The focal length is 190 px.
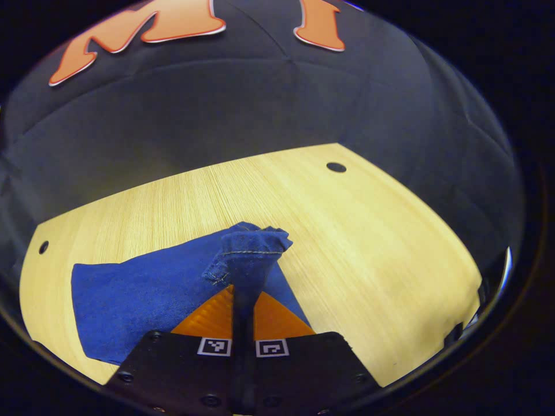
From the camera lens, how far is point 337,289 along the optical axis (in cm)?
20.6

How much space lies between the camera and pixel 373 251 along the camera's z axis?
251 millimetres

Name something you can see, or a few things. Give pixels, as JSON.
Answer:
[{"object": "light wooden table", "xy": [366, 242]}, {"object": "denim", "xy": [253, 245]}, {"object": "tabletop", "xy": [43, 248]}]

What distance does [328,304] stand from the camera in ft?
0.622

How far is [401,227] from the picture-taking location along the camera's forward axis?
292 millimetres

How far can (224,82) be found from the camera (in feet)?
0.856

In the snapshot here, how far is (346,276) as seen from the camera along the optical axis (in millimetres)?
220
